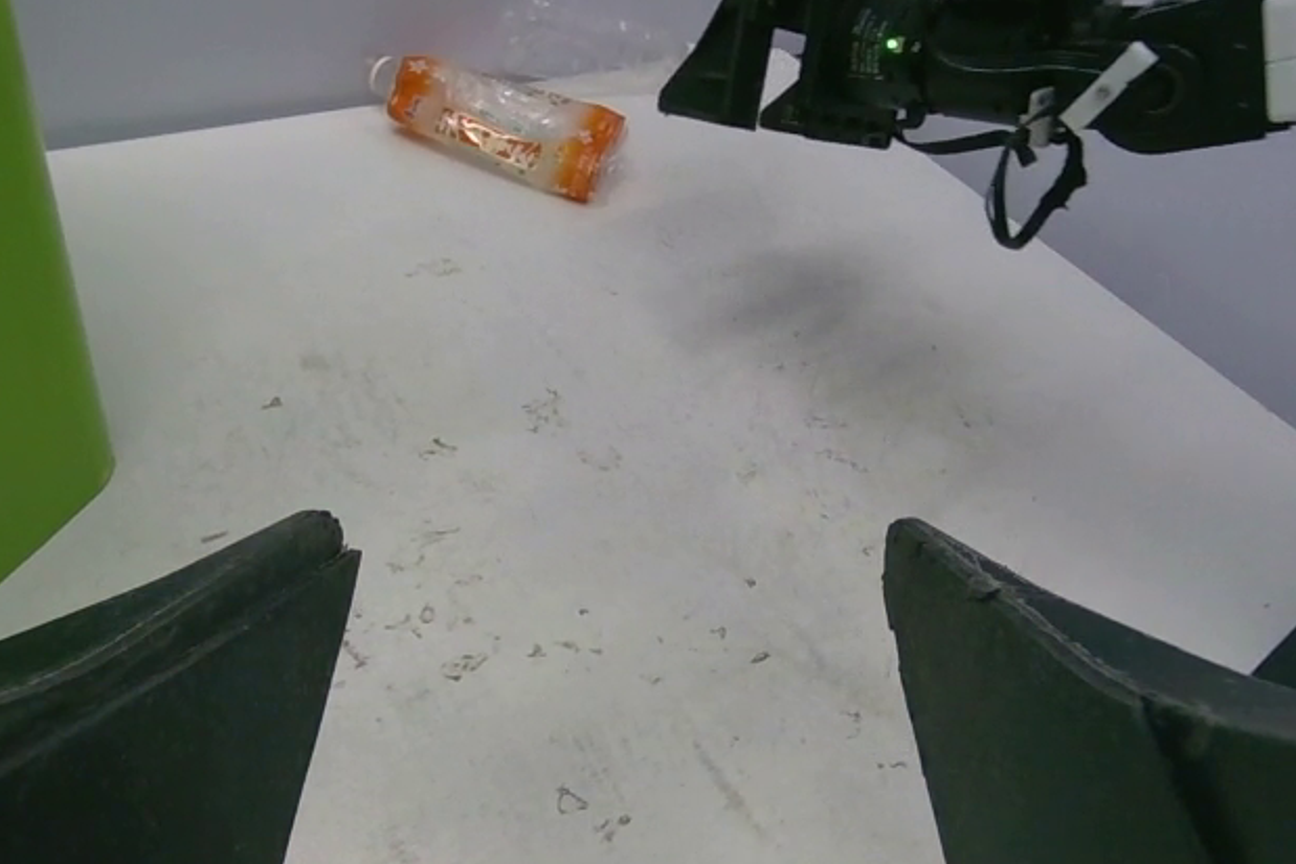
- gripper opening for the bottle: 2.5 in
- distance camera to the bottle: 26.9 in
